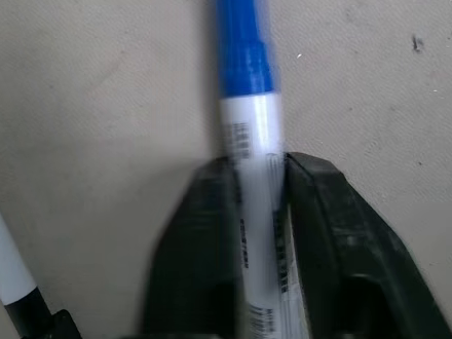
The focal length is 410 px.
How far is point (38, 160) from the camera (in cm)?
11.1
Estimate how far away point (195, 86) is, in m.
0.11
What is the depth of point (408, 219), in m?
0.12
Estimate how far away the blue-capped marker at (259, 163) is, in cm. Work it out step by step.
True size ≈ 1.2 cm
Endpoints: (234, 167), (283, 161)
Size in the image = √((283 − 234)² + (167 − 161)²) = 49 px
Distance = focal length × true size ÷ size in the image = 410 × 1.2 ÷ 49 = 10.0 cm
